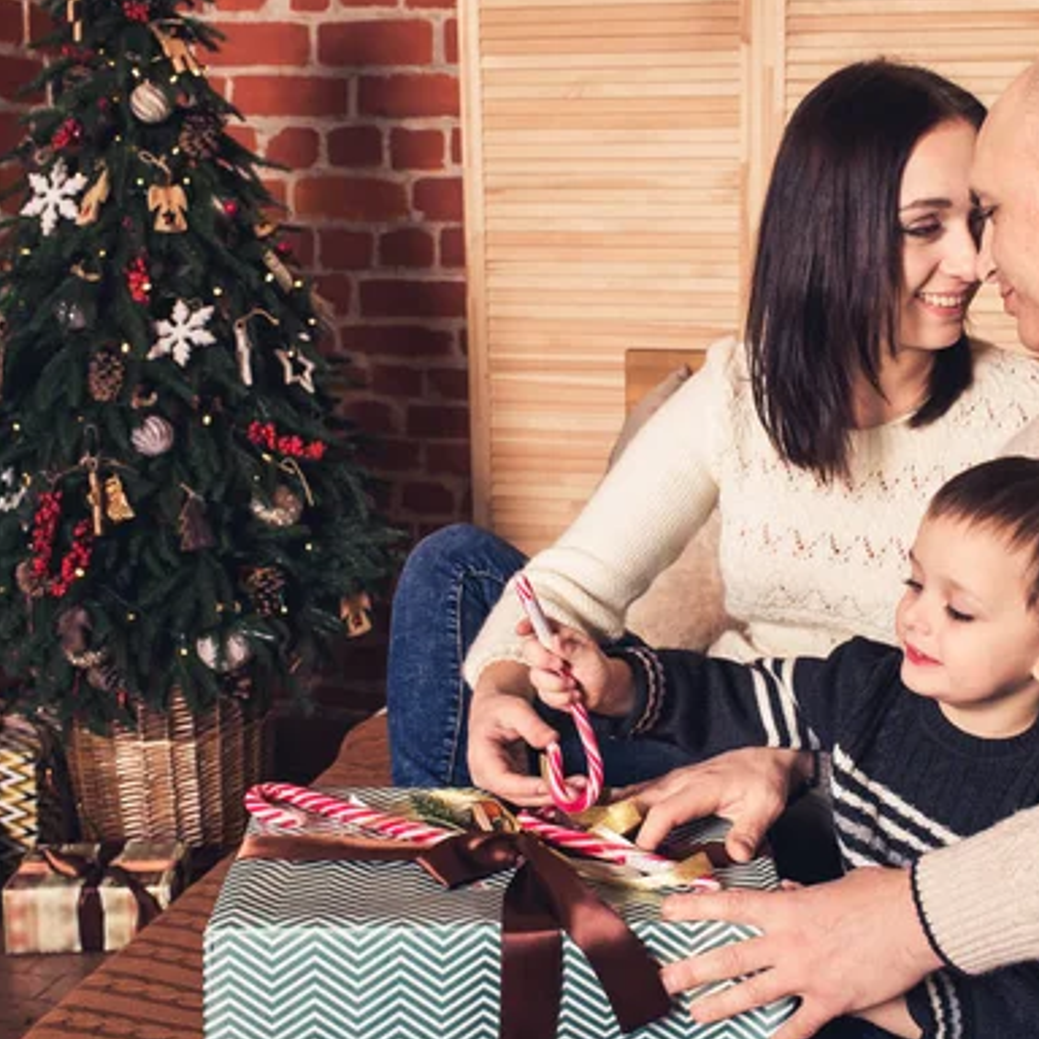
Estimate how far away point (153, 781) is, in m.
2.658
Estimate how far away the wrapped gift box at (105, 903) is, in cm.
246.5
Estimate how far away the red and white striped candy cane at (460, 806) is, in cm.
124.9
